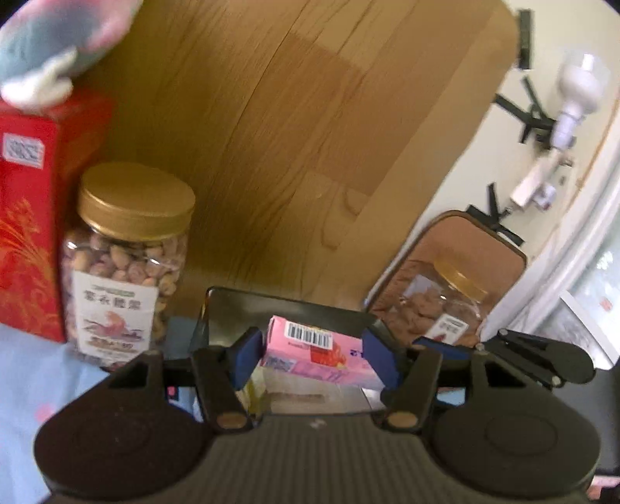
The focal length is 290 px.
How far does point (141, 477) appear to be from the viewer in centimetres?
3.7

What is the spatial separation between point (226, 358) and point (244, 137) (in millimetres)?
228

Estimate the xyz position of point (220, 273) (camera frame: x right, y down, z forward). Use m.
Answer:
(-0.119, 0.008, 0.343)

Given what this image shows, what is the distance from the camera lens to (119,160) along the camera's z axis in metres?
0.221

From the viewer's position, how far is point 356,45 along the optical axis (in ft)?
0.709

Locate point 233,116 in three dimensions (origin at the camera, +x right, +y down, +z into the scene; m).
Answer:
(-0.078, -0.141, 0.237)

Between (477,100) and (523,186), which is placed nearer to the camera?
(477,100)

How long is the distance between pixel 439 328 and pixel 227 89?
14.55 inches

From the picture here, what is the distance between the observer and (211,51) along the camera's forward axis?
191 mm

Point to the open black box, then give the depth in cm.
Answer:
(271, 306), 26.2 cm

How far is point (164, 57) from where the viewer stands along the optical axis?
0.589 feet

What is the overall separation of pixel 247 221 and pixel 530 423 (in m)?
0.309

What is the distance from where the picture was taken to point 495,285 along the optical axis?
517mm

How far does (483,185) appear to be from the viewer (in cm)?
37.1

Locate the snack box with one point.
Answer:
[316,351]

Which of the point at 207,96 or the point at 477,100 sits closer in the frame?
the point at 207,96

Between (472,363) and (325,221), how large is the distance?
28.0cm

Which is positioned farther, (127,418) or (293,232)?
(293,232)

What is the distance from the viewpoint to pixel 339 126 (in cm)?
27.1
